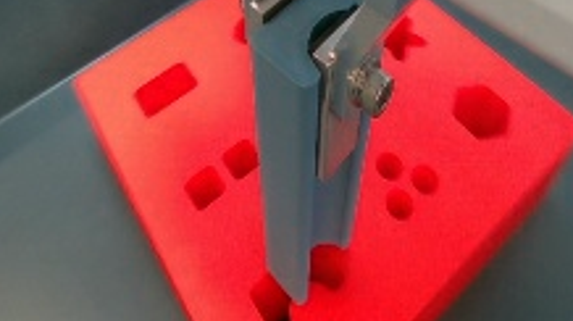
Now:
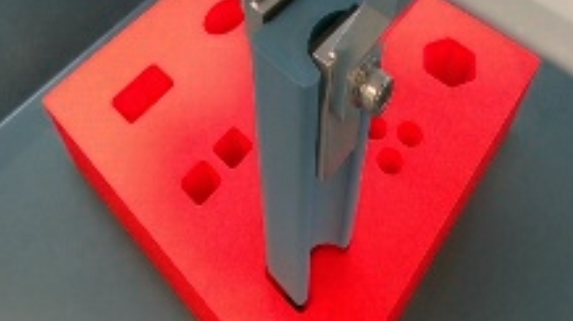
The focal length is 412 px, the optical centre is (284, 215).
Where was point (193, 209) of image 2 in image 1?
[193, 213]
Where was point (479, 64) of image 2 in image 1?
[514, 119]
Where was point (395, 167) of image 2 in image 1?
[406, 211]
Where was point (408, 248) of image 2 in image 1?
[404, 299]
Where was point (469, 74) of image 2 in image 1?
[501, 128]
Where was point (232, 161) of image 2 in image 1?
[239, 173]
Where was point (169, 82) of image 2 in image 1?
[193, 83]
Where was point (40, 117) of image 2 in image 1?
[73, 96]
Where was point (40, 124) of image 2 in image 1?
[75, 102]
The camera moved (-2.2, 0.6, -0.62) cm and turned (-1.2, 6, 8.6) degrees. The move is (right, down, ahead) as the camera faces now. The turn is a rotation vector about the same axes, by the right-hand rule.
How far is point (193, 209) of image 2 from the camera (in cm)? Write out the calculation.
Same point in image 1: (193, 213)
Lens distortion: small
Without the rotation = (193, 213) rotated by (1.2, -6, -8.6) degrees = (147, 222)
Shift in x = 147 - 193 = -46 px
Pixels from centre = 147 - 284 = -137 px
Depth = (focal length * move right - pixels from centre * move ahead) / shift = (412 * (-2.2) - (-137) * (-0.62)) / (-46) = (-906.4 - 84.94) / (-46) = -991.34 / (-46) = 21.6 cm
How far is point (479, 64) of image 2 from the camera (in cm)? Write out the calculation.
Same point in image 1: (514, 119)
Lens distortion: small, but non-square pixels can throw off triangulation
Depth ~ 25.8 cm
